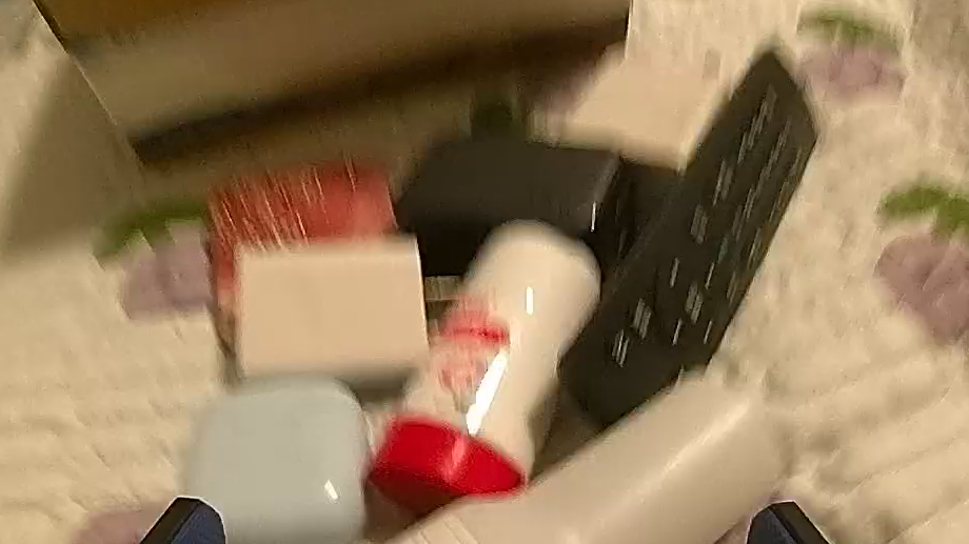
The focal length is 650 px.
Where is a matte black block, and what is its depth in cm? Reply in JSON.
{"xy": [511, 199], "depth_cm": 18.4}
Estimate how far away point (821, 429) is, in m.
0.144
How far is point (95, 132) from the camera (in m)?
0.261
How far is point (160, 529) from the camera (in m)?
0.093
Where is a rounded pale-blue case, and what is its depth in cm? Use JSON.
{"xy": [284, 467], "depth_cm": 14.7}
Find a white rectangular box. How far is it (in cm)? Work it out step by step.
Location: (332, 309)
Edges: (234, 318), (425, 308)
Span in the image = √((425 - 234)² + (318 - 308)²) = 191 px
True span ≈ 5.4 cm
Depth = focal length · true span / span in the image = 650 · 5.4 / 191 = 18.4 cm
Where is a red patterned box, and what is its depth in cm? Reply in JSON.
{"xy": [300, 204], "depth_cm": 22.2}
